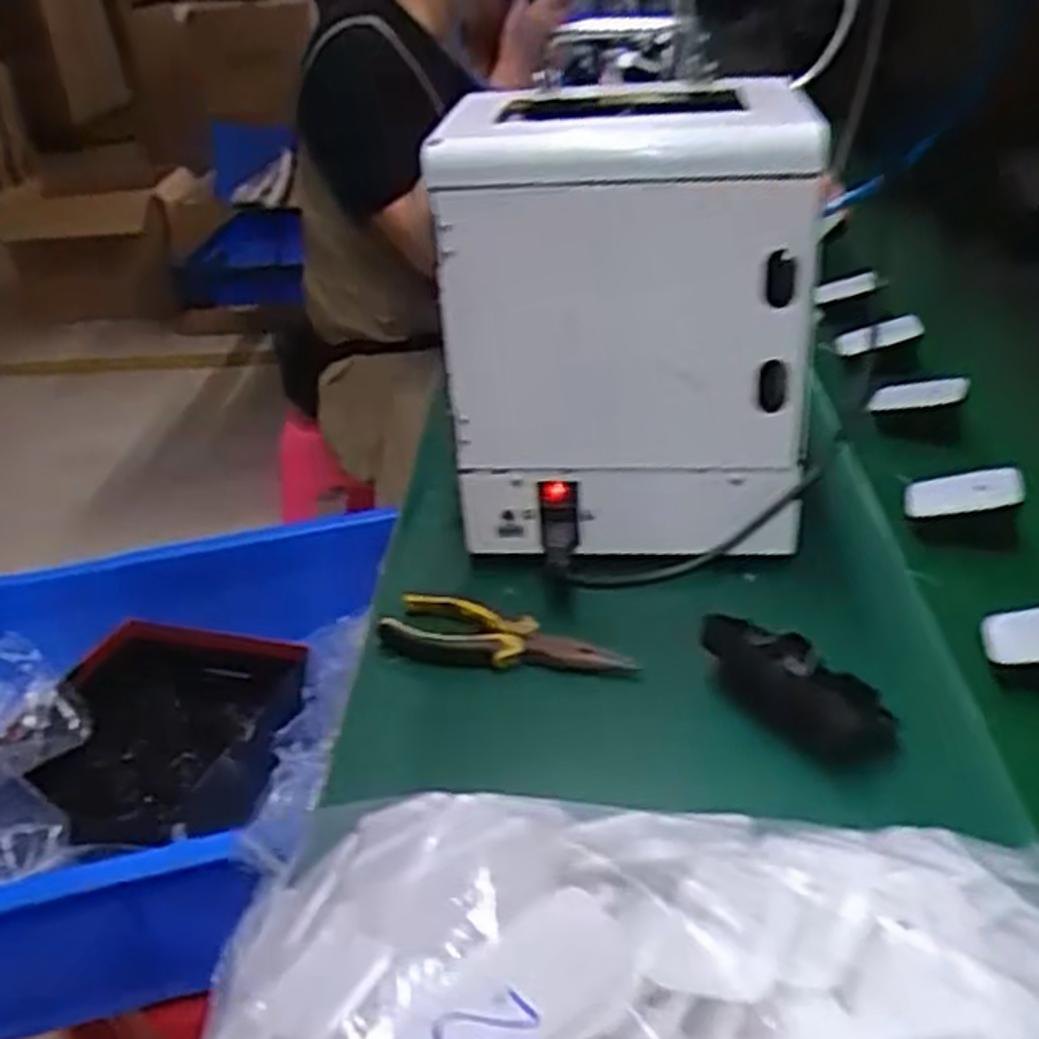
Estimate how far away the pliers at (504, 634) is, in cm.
61.8
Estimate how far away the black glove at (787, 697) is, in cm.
55.5
